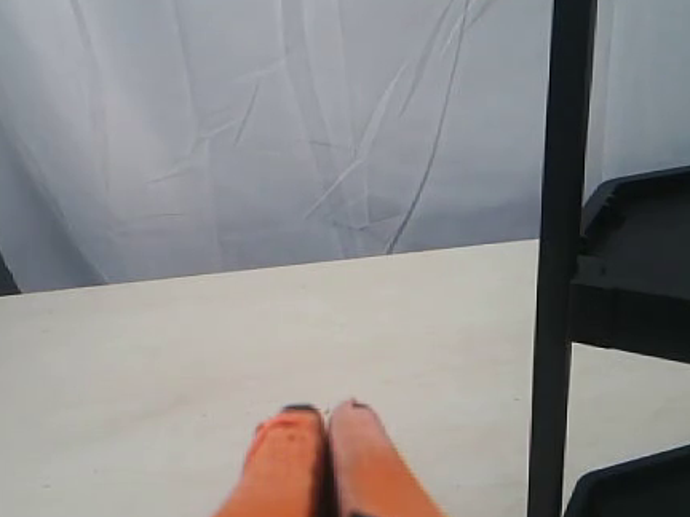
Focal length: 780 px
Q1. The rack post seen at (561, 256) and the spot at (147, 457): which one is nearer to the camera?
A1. rack post seen at (561, 256)

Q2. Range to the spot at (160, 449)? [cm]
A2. 48.4

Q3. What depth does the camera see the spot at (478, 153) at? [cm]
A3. 75.5

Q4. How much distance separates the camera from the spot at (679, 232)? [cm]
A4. 31.9

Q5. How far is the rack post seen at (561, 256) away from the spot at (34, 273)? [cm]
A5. 64.7

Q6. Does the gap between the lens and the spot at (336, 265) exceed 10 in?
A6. yes

